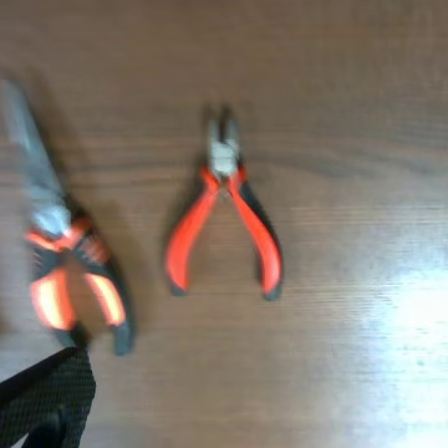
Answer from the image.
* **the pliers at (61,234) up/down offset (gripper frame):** 2.7 cm down
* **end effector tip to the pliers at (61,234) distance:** 18.0 cm
